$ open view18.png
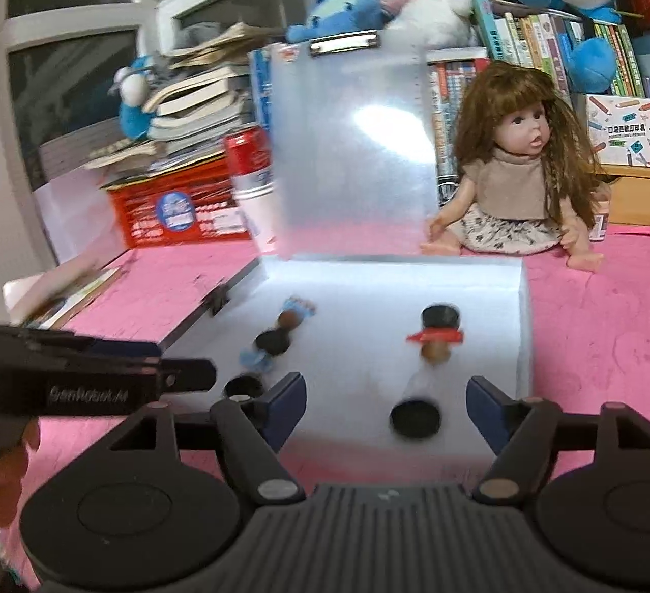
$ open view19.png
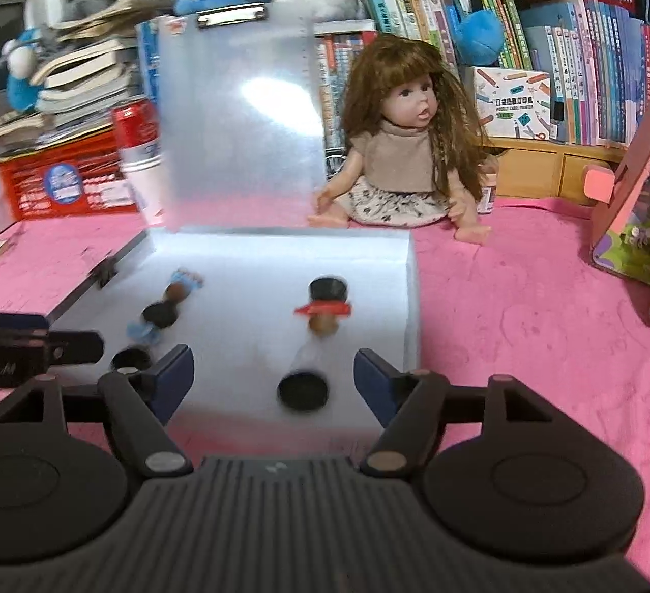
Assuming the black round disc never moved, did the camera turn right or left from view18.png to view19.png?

right

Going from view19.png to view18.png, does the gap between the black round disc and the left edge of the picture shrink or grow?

grow

